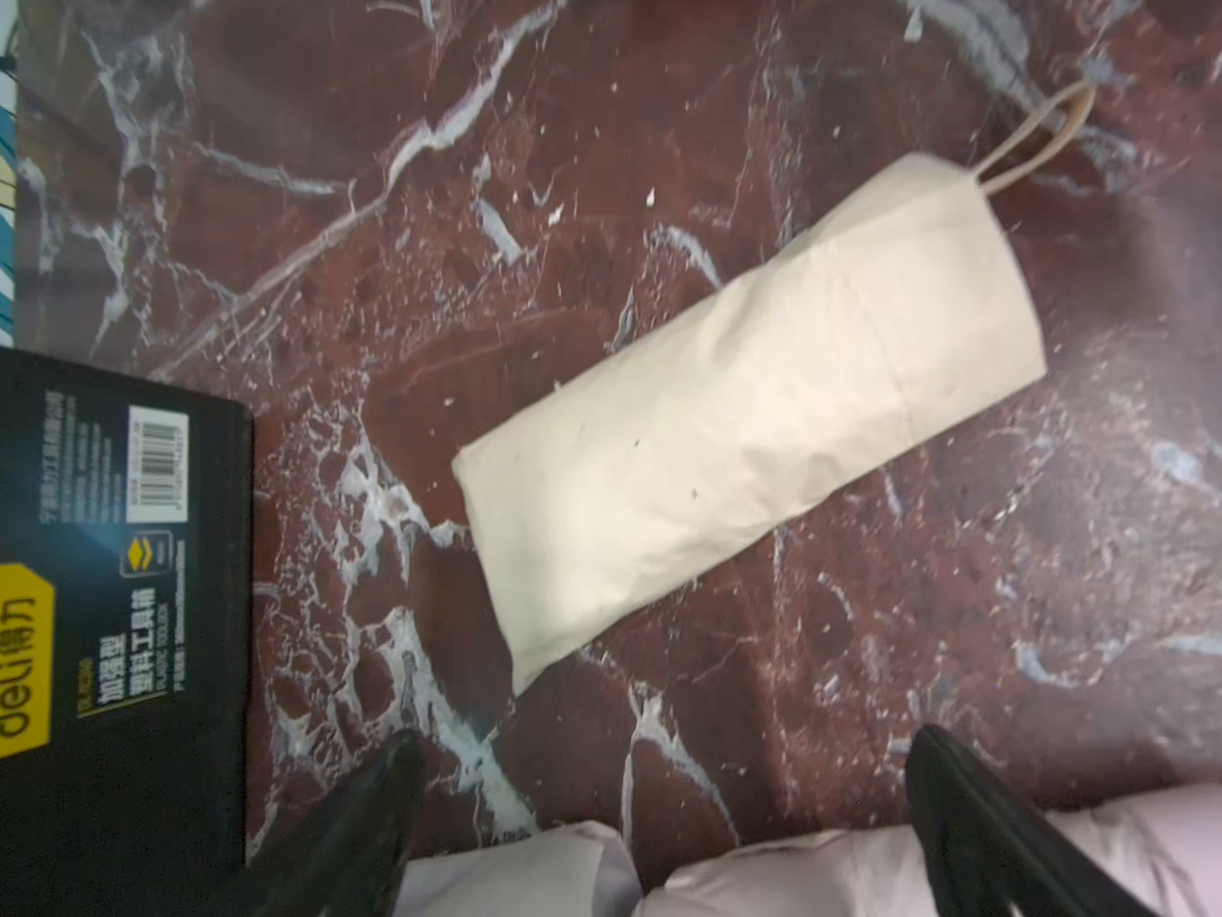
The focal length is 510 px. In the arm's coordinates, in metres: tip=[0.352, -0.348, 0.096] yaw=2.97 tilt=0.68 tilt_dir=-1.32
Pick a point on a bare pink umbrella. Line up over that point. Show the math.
Bare pink umbrella: pixel (808, 873)
Spot straight below the gripper: (742, 654)
Error right in the picture ≈ 0.020 m
Error up in the picture ≈ -0.045 m
Picture right, in the arm's axes = (cos(yaw), sin(yaw)) = (cos(2.97), sin(2.97)) = (-0.985, 0.171)
Picture up, in the arm's axes = (-sin(yaw), cos(yaw)) = (-0.171, -0.985)
Move = error right × picture right + error up × picture up = 0.020 × (-0.985, 0.171) + (-0.045) × (-0.171, -0.985) = (-0.012, 0.048) m
Goal = tip + move = (0.352, -0.348) + (-0.012, 0.048) = (0.340, -0.300) m
Distance to move = √((-0.012)² + 0.048²) = 0.049 m
Lined up already (within 0.02 m)? 0.049 ≥ 0.02, so no
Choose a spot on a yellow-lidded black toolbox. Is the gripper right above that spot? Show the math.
Yellow-lidded black toolbox: pixel (92, 556)
Spot straight below the gripper: (742, 654)
Error right in the picture ≈ -0.218 m
Error up in the picture ≈ 0.030 m
Picture right, in the arm's axes = (cos(yaw), sin(yaw)) = (cos(2.97), sin(2.97)) = (-0.985, 0.171)
Picture up, in the arm's axes = (-sin(yaw), cos(yaw)) = (-0.171, -0.985)
Move = error right × picture right + error up × picture up = -0.218 × (-0.985, 0.171) + 0.030 × (-0.171, -0.985) = (0.210, -0.067) m
Goal = tip + move = (0.352, -0.348) + (0.210, -0.067) = (0.562, -0.415) m
Distance to move = √(0.210² + (-0.067)²) = 0.220 m
Lined up (within 0.02 m)? 0.220 ≥ 0.02, so no
